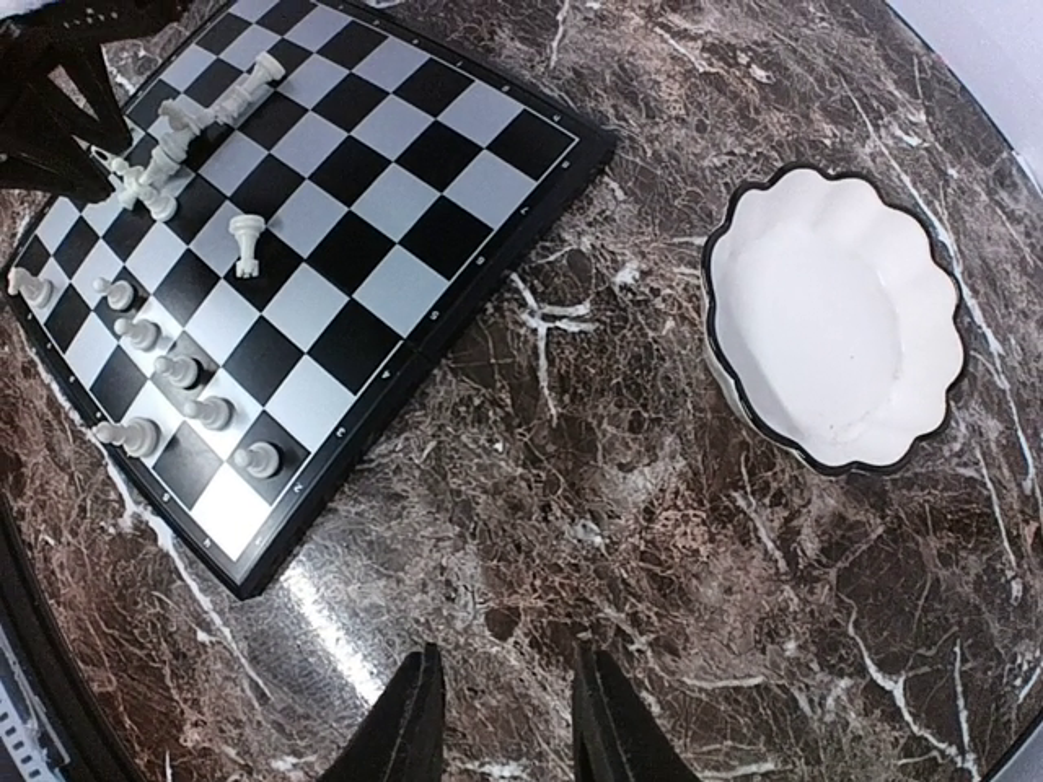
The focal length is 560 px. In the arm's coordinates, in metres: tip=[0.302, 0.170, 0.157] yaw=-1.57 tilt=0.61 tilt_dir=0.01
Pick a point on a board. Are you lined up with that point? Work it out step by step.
Board: pixel (403, 170)
Going straight down, the gripper lands at: (514, 565)
Error right in the image: about -0.051 m
Error up in the image: about 0.183 m
Image right, in the arm's axes = (cos(yaw), sin(yaw)) = (cos(-1.57), sin(-1.57)) = (0.001, -1.000)
Image up, in the arm's axes = (-sin(yaw), cos(yaw)) = (1.000, 0.001)
Move = error right * image right + error up * image up = -0.051 * (0.001, -1.000) + 0.183 * (1.000, 0.001) = (0.183, 0.051) m
Goal = tip + move = (0.302, 0.170) + (0.183, 0.051) = (0.485, 0.221) m
Length of the move = sqrt(0.183^2 + 0.051^2) = 0.190 m
Lined up (within 0.02 m)? 0.190 >= 0.02, so no
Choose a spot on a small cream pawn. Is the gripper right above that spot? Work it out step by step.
Small cream pawn: pixel (212, 411)
Going straight down, the gripper lands at: (514, 565)
Error right in the image: about -0.135 m
Error up in the image: about 0.066 m
Image right, in the arm's axes = (cos(yaw), sin(yaw)) = (cos(-1.57), sin(-1.57)) = (0.001, -1.000)
Image up, in the arm's axes = (-sin(yaw), cos(yaw)) = (1.000, 0.001)
Move = error right * image right + error up * image up = -0.135 * (0.001, -1.000) + 0.066 * (1.000, 0.001) = (0.066, 0.135) m
Goal = tip + move = (0.302, 0.170) + (0.066, 0.135) = (0.368, 0.305) m
Length of the move = sqrt(0.066^2 + 0.135^2) = 0.150 m
Lined up (within 0.02 m)? 0.150 >= 0.02, so no
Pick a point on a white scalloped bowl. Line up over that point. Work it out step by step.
White scalloped bowl: pixel (835, 349)
Going straight down, the gripper lands at: (514, 565)
Error right in the image: about 0.157 m
Error up in the image: about 0.095 m
Image right, in the arm's axes = (cos(yaw), sin(yaw)) = (cos(-1.57), sin(-1.57)) = (0.001, -1.000)
Image up, in the arm's axes = (-sin(yaw), cos(yaw)) = (1.000, 0.001)
Move = error right * image right + error up * image up = 0.157 * (0.001, -1.000) + 0.095 * (1.000, 0.001) = (0.095, -0.157) m
Goal = tip + move = (0.302, 0.170) + (0.095, -0.157) = (0.397, 0.013) m
Length of the move = sqrt(0.095^2 + (-0.157)^2) = 0.184 m
Lined up to begin with (within 0.02 m)? 0.184 >= 0.02, so no
